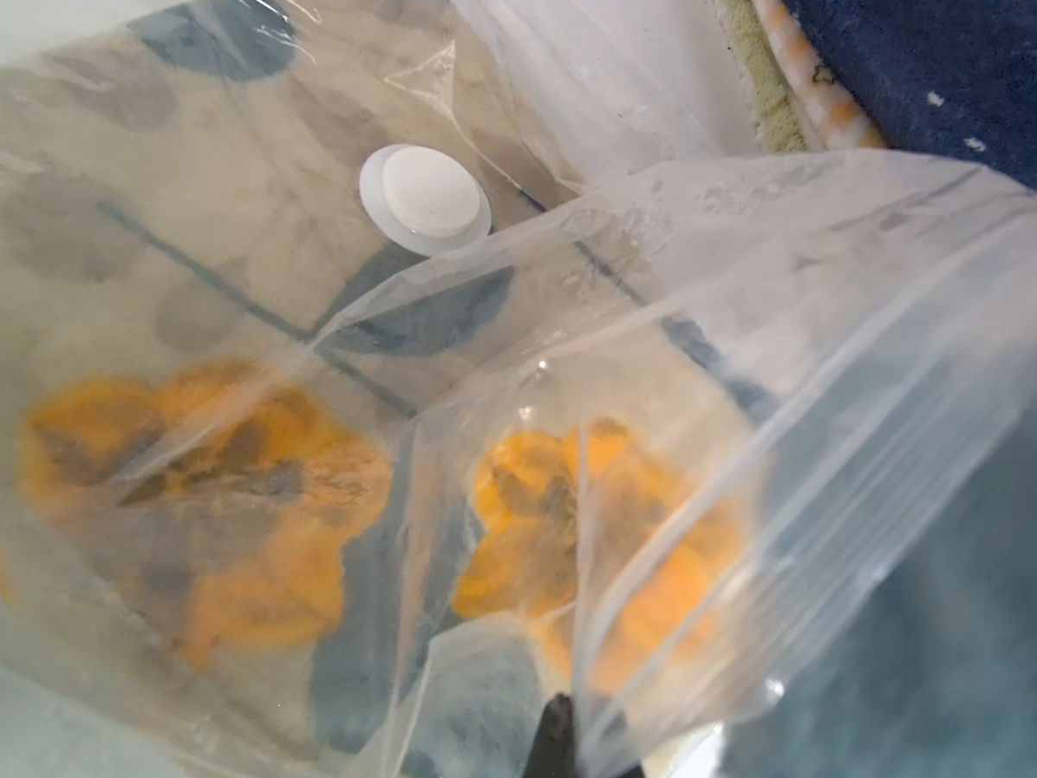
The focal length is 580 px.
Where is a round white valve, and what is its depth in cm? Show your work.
Location: (419, 191)
Opposite edges: (402, 144), (444, 252)
Apparent size = sqrt((444 - 402)^2 + (252 - 144)^2) = 116 px
Actual size: about 4.7 cm
Distance = focal length * actual size / apparent size = 580 * 4.7 / 116 = 23.5 cm
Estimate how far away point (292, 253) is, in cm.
22.7
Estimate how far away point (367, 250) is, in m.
0.238
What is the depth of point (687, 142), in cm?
35.4
